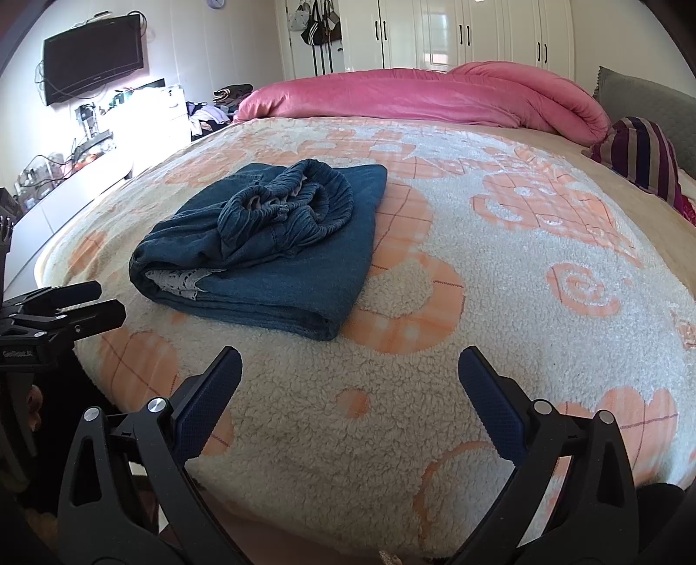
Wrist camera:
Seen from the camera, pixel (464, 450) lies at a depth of 10.0 cm.
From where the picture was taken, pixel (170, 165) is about 53.7 cm away.
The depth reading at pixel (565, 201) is 26.5 cm.
